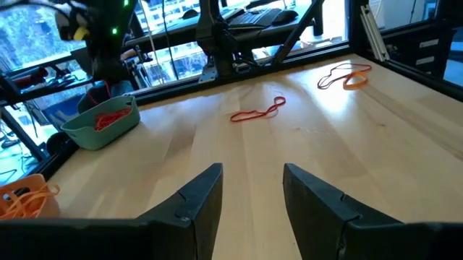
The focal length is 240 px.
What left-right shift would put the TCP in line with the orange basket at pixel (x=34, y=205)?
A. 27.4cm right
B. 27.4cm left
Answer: B
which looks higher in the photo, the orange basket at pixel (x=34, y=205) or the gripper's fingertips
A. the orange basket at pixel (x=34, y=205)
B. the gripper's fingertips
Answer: B
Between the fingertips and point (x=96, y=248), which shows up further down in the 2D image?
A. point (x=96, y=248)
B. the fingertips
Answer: A
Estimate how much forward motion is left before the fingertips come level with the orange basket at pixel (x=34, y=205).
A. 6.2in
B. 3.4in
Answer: A
